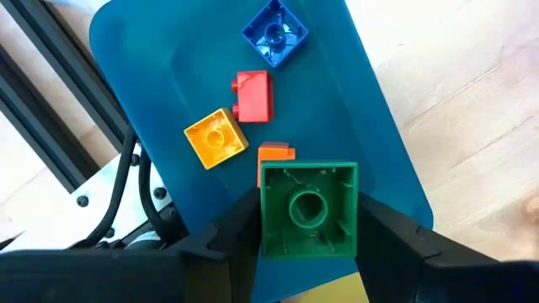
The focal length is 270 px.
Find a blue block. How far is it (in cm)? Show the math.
Location: (275, 32)
Edge pixels: (256, 14), (292, 50)
Apparent span = sqrt((292 - 256)**2 + (50 - 14)**2) = 51 px
True span ~ 3.2 cm
Distance = focal length * true span / apparent span = 270 * 3.2 / 51 = 16.9 cm
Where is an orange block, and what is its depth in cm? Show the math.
Location: (216, 137)
Edge pixels: (195, 150), (237, 126)
Apparent span = sqrt((237 - 195)**2 + (150 - 126)**2) = 48 px
True span ~ 3.4 cm
Distance = focal length * true span / apparent span = 270 * 3.4 / 48 = 19.1 cm
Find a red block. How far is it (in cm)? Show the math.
Location: (251, 84)
Edge pixels: (251, 72), (253, 121)
Apparent span = sqrt((253 - 251)**2 + (121 - 72)**2) = 49 px
True span ~ 3.1 cm
Distance = focal length * true span / apparent span = 270 * 3.1 / 49 = 17.1 cm
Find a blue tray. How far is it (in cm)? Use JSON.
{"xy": [171, 47], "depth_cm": 19.9}
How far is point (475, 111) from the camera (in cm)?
19.8
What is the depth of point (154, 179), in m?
0.199
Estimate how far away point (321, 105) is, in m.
0.203
